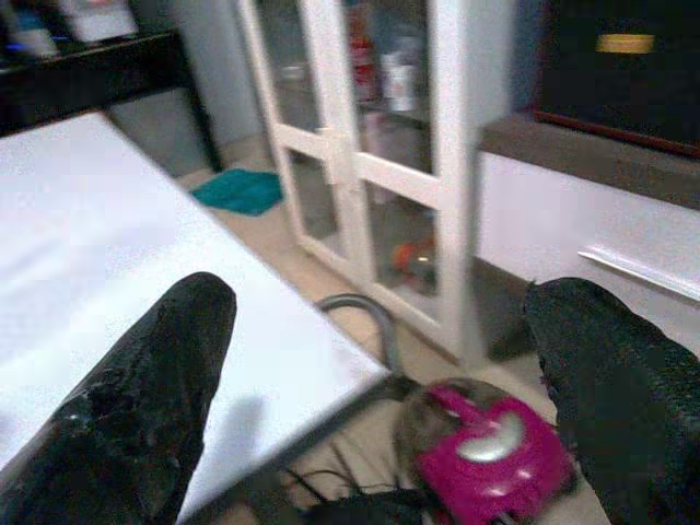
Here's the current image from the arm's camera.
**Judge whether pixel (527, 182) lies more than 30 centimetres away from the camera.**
Yes

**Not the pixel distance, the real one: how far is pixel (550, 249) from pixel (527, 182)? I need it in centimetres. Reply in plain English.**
Just about 10.1 centimetres.

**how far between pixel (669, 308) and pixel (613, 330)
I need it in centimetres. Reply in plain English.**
The distance is about 54.8 centimetres.

